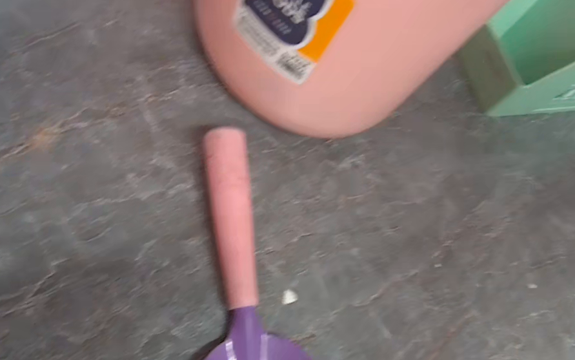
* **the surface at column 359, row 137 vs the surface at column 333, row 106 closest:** The surface at column 333, row 106
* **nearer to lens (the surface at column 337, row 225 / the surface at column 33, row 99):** The surface at column 33, row 99
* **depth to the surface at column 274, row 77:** 27 cm
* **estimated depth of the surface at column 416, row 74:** 27 cm
